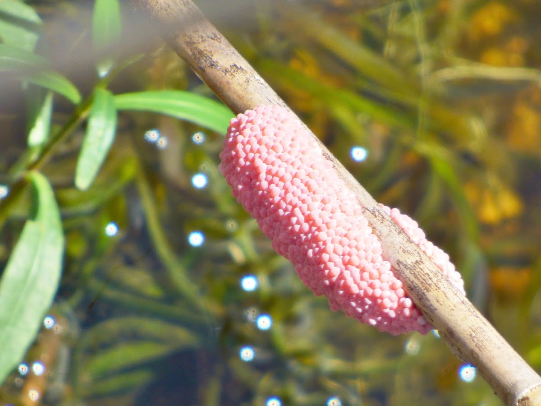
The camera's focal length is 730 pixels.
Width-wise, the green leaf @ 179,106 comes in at 0.5 cm.
